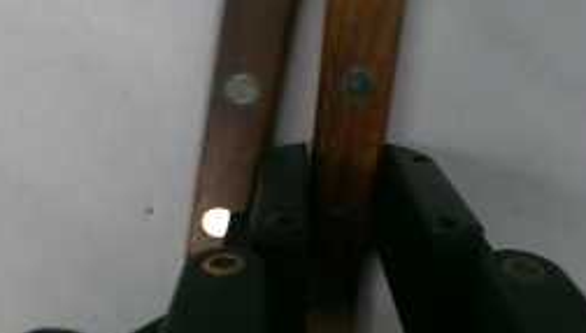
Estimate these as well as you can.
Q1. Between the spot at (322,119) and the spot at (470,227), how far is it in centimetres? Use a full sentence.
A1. As the crow flies, the spot at (470,227) to the spot at (322,119) is 3.0 cm.

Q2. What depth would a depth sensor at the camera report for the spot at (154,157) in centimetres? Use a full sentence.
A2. From the lens, the spot at (154,157) is about 10.3 cm away.

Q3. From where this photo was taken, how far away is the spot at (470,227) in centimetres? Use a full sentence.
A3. Judging by eye, the spot at (470,227) is 6.8 cm from the camera.

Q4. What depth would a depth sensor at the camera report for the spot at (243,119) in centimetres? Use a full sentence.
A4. From the viewpoint of this photo, the spot at (243,119) is 9.4 cm away.

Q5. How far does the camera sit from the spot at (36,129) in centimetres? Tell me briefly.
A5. The spot at (36,129) is at a depth of 10.4 cm.

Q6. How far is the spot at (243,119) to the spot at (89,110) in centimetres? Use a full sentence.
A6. The actual distance between the spot at (243,119) and the spot at (89,110) is close to 3.4 cm.

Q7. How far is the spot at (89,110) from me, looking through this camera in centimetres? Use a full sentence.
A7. From where the picture was taken, the spot at (89,110) is about 10.3 cm away.

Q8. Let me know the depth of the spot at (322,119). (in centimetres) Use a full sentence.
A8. From the viewpoint of this photo, the spot at (322,119) is 8.5 cm away.

